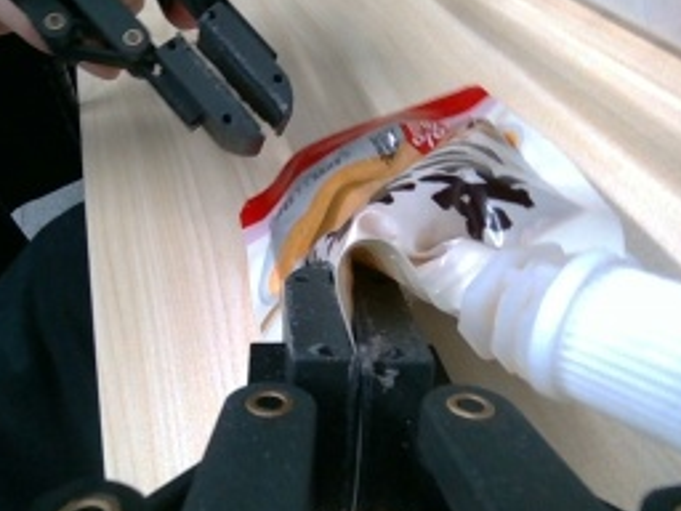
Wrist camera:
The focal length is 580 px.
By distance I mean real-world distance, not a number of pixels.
The point at x=246, y=395 lies at a distance from the point at x=107, y=179 of about 0.242 metres.
Between the point at x=246, y=395 and the point at x=17, y=440, the one that lies farther from the camera is the point at x=17, y=440.
The range from the camera to the point at x=107, y=179 is 0.282 metres.
Going straight from the point at x=544, y=286 to the point at x=307, y=368 covers 0.037 metres.
The z-distance from the camera to the point at x=307, y=368 is 0.076 metres.
By my estimate, the point at x=304, y=389 is 0.077 metres from the camera.
The distance from the camera to the point at x=544, y=286 is 0.087 metres.
